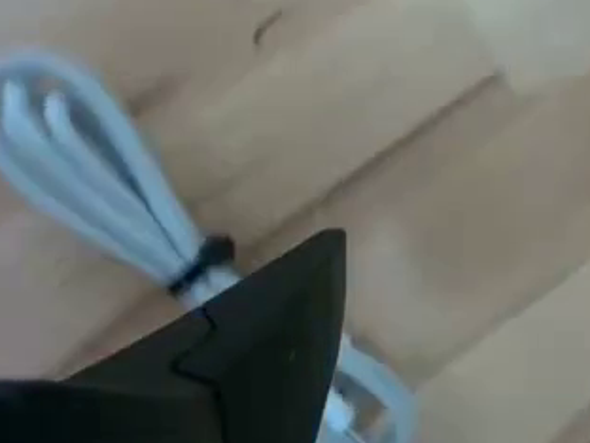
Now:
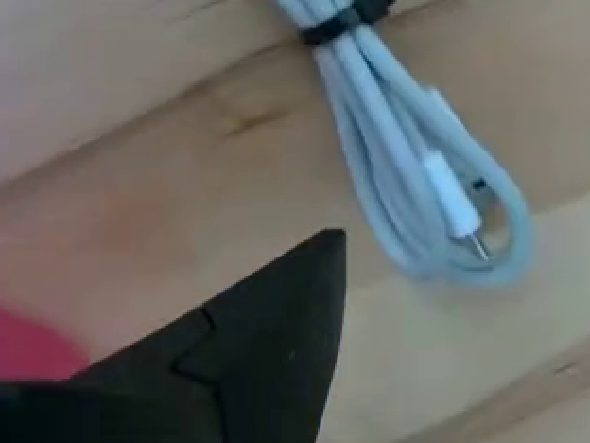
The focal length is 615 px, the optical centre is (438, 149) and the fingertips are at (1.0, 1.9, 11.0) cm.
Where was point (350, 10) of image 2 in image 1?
[198, 260]
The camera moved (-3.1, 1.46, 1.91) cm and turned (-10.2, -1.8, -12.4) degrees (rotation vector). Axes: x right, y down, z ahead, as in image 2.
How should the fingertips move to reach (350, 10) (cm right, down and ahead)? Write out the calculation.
Match in image 1: (198, 260)
Lens distortion: small
Corrected for the turn = (198, 260) rotated by (10.2, 1.8, 12.4) degrees = (216, 99)
Parallax in x = 216 − 350 = -134 px
Pixels from centre = 216 − 438 = -222 px
Depth = (focal length × move right − pixels from centre × move ahead) / parallax = (615 × (-3.1) − (-222) × 1.91) / (-134) = (-1906.5 − (-424.02)) / (-134) = -1482.48 / (-134) = 11.1 cm
Right of the camera = (x − centre x) × depth / focal length = (350 − 438) × 11.1 / 615 = -1.6 cm
Down from the camera = (y − centre y) × depth / focal length = (10 − 149) × 11.1 / 615 = -2.5 cm
Offset = (right, down, depth) − fingertips = (-1.6, -2.5, 11.1) − (1.0, 1.9, 11.0) = (-2.6, -4.4, 0.1) cm
Would closing now pinch that exact spot? no
